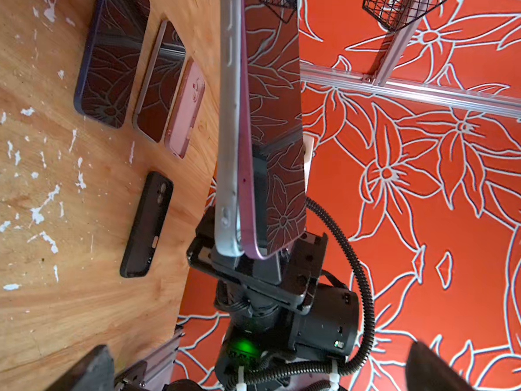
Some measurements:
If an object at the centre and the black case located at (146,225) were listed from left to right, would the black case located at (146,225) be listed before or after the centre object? Before.
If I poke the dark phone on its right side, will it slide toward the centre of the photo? No.
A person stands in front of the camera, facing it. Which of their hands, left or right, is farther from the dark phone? Left.
